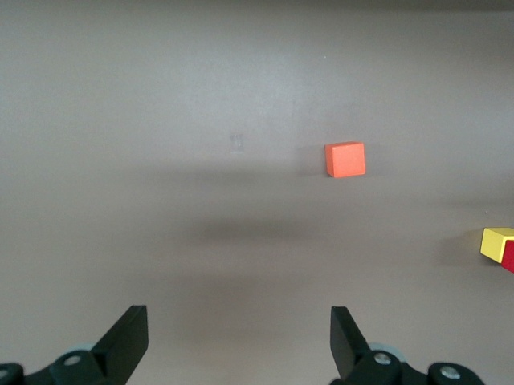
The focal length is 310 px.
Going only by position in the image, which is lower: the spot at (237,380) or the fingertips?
the spot at (237,380)

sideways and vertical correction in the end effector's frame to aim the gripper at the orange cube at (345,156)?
right: 14.5 cm, then up: 9.5 cm

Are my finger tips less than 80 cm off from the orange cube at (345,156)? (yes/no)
yes

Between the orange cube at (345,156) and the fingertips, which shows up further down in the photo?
the fingertips

